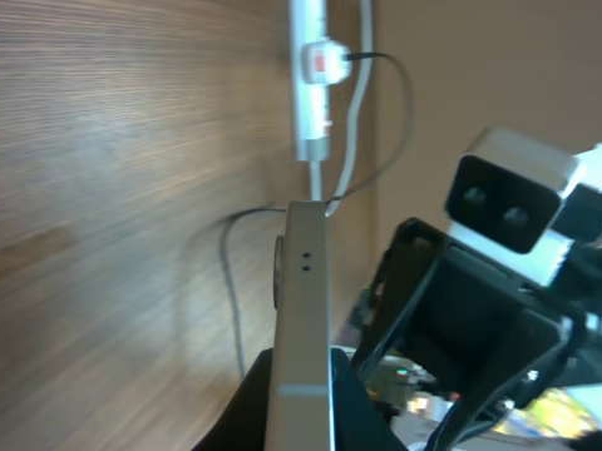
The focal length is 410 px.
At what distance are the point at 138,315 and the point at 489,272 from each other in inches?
9.87

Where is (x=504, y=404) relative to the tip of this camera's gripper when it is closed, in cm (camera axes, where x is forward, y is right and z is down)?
(8.2, 9.0, 4.5)

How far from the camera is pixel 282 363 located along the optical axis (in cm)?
6.6

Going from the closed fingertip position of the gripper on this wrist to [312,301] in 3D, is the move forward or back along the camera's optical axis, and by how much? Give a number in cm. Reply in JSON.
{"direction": "back", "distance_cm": 1.7}

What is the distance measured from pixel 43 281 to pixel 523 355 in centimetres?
25.5

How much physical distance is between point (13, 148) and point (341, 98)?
539mm

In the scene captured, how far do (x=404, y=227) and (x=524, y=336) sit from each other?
79 mm

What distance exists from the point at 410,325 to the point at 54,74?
9.55 inches

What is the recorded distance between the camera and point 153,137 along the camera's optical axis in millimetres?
309

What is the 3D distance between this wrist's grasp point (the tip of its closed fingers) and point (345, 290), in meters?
0.73

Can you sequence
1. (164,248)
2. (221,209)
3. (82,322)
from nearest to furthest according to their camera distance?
(82,322), (164,248), (221,209)

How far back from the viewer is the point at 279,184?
0.50m

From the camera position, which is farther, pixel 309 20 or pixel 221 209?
pixel 309 20

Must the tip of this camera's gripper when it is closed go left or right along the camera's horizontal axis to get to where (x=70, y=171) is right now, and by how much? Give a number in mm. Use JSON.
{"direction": "left", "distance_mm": 141}

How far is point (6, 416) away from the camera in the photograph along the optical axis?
228 millimetres

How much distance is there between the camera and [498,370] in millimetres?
159

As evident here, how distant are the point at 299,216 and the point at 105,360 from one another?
9.91 inches

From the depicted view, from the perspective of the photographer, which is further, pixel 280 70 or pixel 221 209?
pixel 280 70

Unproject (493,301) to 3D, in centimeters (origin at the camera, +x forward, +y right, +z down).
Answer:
(18.1, 8.7, 3.4)

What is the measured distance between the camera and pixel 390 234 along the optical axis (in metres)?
0.98

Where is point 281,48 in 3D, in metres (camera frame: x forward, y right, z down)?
(0.474, -0.022, -0.207)

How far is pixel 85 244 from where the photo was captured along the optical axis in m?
0.26

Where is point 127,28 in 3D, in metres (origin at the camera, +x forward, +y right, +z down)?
(0.277, -0.118, -0.134)

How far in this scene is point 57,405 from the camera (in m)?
0.26

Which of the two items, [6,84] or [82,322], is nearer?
[6,84]

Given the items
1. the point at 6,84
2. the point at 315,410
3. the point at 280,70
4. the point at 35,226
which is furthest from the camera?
the point at 280,70

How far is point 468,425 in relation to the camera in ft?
0.51
